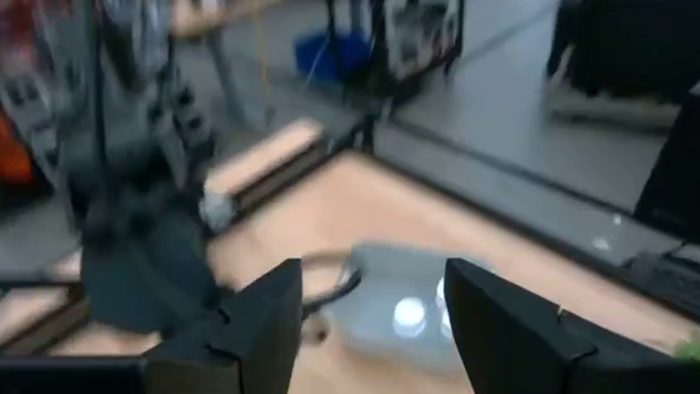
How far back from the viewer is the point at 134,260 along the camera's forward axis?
8.48 inches

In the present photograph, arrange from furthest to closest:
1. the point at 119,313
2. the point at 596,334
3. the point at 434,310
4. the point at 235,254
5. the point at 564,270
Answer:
1. the point at 235,254
2. the point at 564,270
3. the point at 434,310
4. the point at 119,313
5. the point at 596,334

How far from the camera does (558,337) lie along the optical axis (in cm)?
6.4

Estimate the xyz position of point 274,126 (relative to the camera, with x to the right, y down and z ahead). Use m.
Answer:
(-0.497, -0.456, 2.625)

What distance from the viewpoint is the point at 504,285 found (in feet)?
0.282

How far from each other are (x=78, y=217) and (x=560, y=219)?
1.903 metres

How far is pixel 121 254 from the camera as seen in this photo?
0.215m

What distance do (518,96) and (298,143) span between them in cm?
211.8

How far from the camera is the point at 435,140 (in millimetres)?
2358

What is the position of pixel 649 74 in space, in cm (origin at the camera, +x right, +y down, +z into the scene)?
(150.1, -61.5, 208.8)

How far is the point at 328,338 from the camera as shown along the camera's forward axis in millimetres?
573

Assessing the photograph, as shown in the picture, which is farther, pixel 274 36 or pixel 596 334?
pixel 274 36

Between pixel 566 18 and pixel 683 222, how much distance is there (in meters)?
1.333

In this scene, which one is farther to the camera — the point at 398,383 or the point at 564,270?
the point at 564,270

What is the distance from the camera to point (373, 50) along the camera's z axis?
2268 mm

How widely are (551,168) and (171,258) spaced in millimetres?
2161

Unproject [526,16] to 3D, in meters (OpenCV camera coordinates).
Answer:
(1.509, -1.540, 3.529)

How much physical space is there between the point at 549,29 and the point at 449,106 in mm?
1411

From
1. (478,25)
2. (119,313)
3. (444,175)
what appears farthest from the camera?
(478,25)

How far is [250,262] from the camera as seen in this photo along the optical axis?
695 mm

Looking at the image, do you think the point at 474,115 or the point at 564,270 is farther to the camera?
the point at 474,115

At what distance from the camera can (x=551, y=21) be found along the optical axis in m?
3.403

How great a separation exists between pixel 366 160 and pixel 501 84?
2218mm
